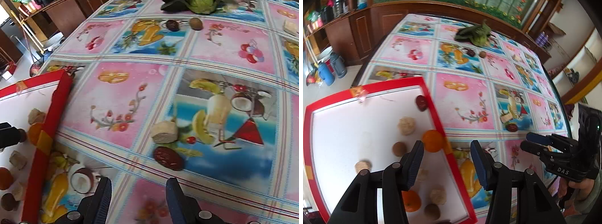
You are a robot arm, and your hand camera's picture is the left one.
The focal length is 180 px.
Prompt: The loose date located at (167, 158): how wide?
Response: 17 millimeters, roughly.

Prompt: Depth-wise, the tray located at (52, 123) or the loose date located at (167, 158): which comes first?
Response: The loose date.

Prompt: What is the longest dimension of the loose date located at (167, 158)?
Response: It comes to about 31 millimeters.

Prompt: Where along the depth axis is the brown round fruit located at (195, 23), counting from the camera?
Response: That's 231 millimeters.

